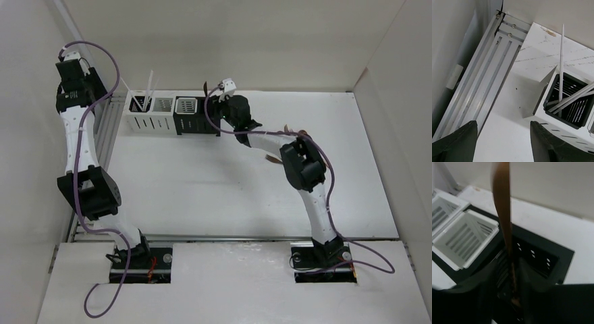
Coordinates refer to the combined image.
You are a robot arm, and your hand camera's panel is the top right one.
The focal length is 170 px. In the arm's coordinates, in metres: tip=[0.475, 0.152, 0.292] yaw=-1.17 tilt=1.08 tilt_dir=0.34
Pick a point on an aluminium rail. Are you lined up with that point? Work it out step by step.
Aluminium rail: at (482, 82)
Where the gripper would land if lowered straight down: (495, 133)
Gap right in the picture ≈ -0.037 m
Gap up in the picture ≈ 0.134 m
Picture right, in the arm's axes = (cos(yaw), sin(yaw)) = (cos(-1.17), sin(-1.17)) = (0.390, -0.921)
Picture up, in the arm's axes = (-sin(yaw), cos(yaw)) = (0.921, 0.390)
Move = gap right * picture right + gap up * picture up = -0.037 * (0.390, -0.921) + 0.134 * (0.921, 0.390) = (0.109, 0.086) m
Target = tip + move = (0.475, 0.152) + (0.109, 0.086) = (0.584, 0.238) m
Distance to move = sqrt(0.109^2 + 0.086^2) = 0.139 m
Lined up (within 0.02 m)? 0.139 >= 0.02, so no
